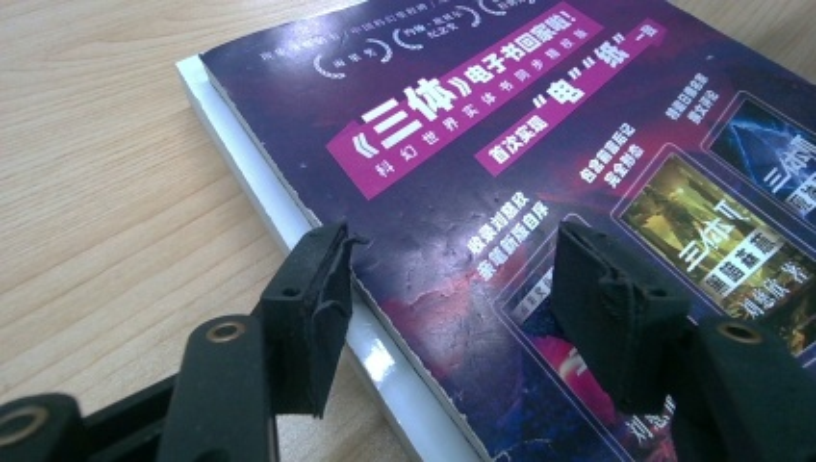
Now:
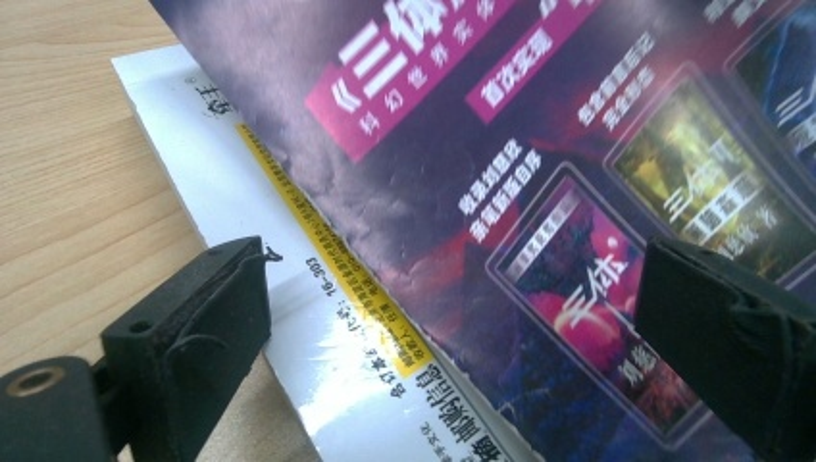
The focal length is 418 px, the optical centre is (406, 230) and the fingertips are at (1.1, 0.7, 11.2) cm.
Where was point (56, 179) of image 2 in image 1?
[131, 168]
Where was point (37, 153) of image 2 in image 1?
[112, 144]
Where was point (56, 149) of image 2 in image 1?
[127, 140]
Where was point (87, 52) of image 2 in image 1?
[144, 48]
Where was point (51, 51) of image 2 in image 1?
[112, 48]
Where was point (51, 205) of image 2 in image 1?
[128, 191]
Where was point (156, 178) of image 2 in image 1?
[217, 165]
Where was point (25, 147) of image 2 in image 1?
[101, 139]
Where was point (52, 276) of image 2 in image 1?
[137, 255]
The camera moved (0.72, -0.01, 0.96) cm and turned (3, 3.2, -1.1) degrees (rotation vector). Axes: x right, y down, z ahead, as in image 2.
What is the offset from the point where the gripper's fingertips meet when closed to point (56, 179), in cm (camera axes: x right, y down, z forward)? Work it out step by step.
Match in image 1: (131, 168)
Lens distortion: small
With the camera's turn undone = (131, 168) rotated by (-3, -3.2, 1.1) degrees = (99, 183)
Disparity in x = 99 − 56 = 43 px
Pixels from centre = 99 − 406 = -307 px
Depth = (focal length × move right − pixels from centre × move ahead) ÷ disparity = (418 × 0.72 − (-307) × 0.96) ÷ 43 = (300.96 − (-294.72)) ÷ 43 = 595.68 ÷ 43 = 13.9 cm
Right of the camera ≈ -11.8 cm
Down from the camera ≈ -1.7 cm
Offset = (right, down, depth) − fingertips = (-11.8, -1.7, 13.9) − (1.1, 0.7, 11.2) = (-12.9, -2.4, 2.7) cm
Between the fingers? no
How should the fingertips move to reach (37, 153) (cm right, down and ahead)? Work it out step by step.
Match in image 1: (112, 144)
Lens distortion: small
With the camera's turn undone = (112, 144) rotated by (-3, -3.2, 1.1) degrees = (80, 157)
Disparity in x = 80 − 37 = 43 px
Pixels from centre = 80 − 406 = -326 px
Depth = (focal length × move right − pixels from centre × move ahead) ÷ disparity = (418 × 0.72 − (-326) × 0.96) ÷ 43 = (300.96 − (-312.96)) ÷ 43 = 613.92 ÷ 43 = 14.3 cm
Right of the camera ≈ -12.8 cm
Down from the camera ≈ -2.7 cm
Offset = (right, down, depth) − fingertips = (-12.8, -2.7, 14.3) − (1.1, 0.7, 11.2) = (-13.9, -3.4, 3.1) cm
Between the fingers? no
